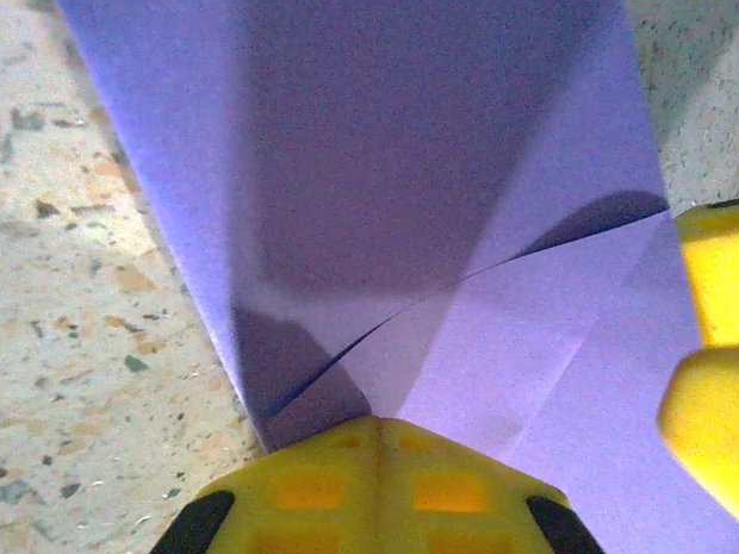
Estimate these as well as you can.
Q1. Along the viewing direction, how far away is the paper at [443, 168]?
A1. ~8.6 cm

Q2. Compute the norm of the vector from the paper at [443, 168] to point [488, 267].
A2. ~2.6 cm

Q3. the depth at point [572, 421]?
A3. ~13.4 cm

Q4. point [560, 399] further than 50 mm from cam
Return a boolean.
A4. True

